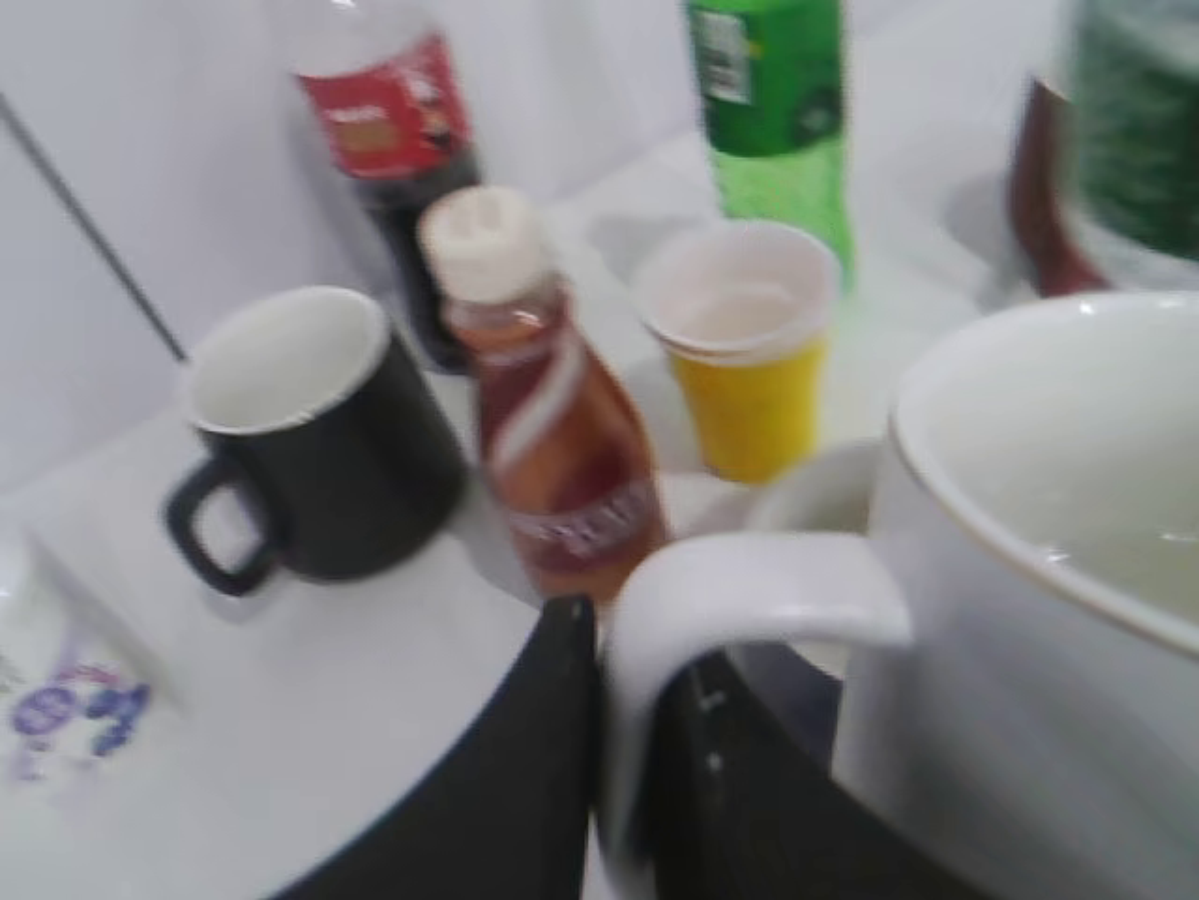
Q1. Depth estimate for the small brown drink bottle at 553,413, please. Report lengths in mm. No need to be exact.
A1. 276

Q2. Depth estimate for the green soda bottle at 769,104, please. Report lengths in mm. No need to be exact.
A2. 348

Q3. Depth estimate for the black mug, please. Report lengths in mm. No need to be exact.
A3. 324

Q4. Does a 70mm opening suffice to grasp the black mug across its width?
A4. No.

